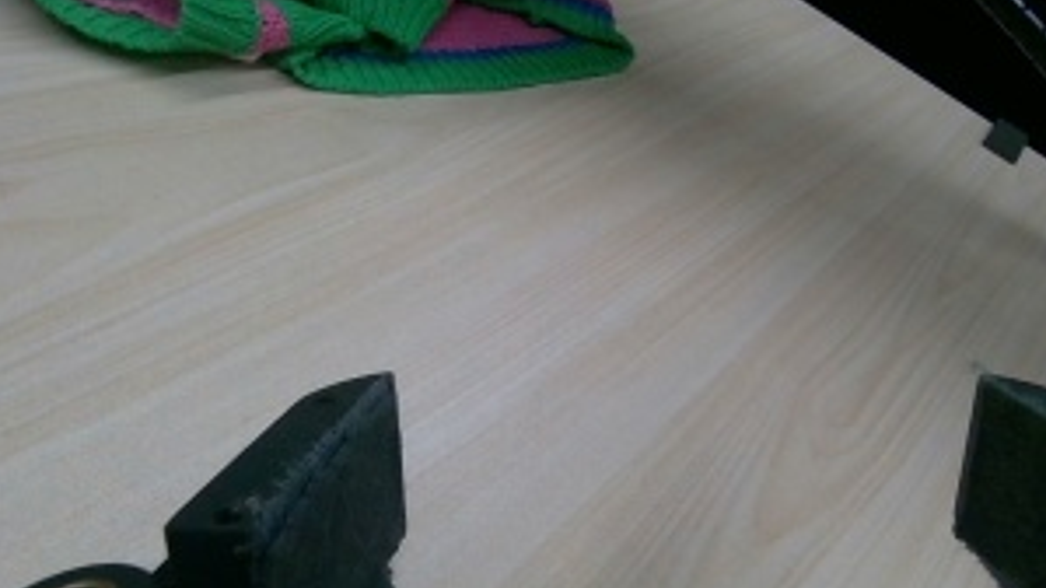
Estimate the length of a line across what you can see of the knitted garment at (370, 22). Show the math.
Physical span: about 19.7 cm
Endpoints: (64, 22), (613, 22)
Span in pixels = 613 - 64 = 549 px
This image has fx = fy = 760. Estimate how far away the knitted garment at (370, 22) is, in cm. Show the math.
Depth = focal length * physical span / span in pixels = 760 * 19.7 / 549 = 27.3 cm
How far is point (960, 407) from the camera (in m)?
0.250
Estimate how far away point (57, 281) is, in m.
0.169
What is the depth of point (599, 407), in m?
0.198
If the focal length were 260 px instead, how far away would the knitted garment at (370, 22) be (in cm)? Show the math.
Depth = focal length * physical span / span in pixels = 260 * 19.7 / 549 = 9.3 cm
